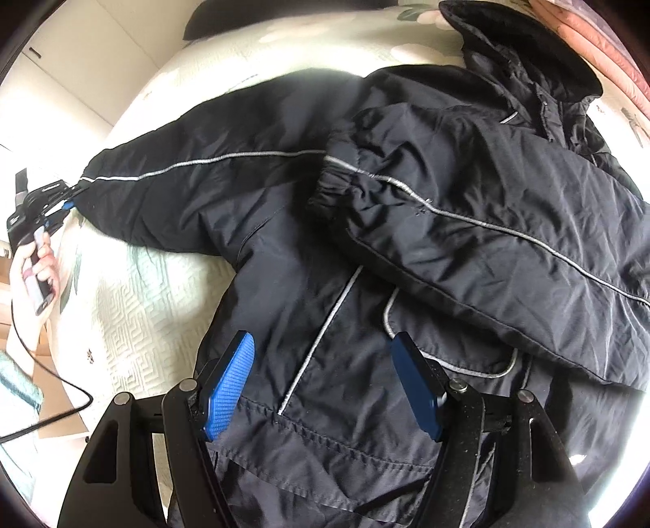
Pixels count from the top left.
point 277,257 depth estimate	0.179 meters.
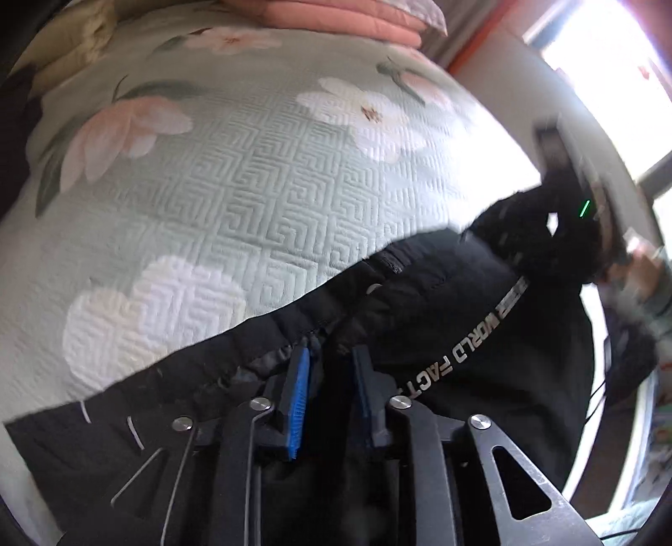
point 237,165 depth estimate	0.210 meters.
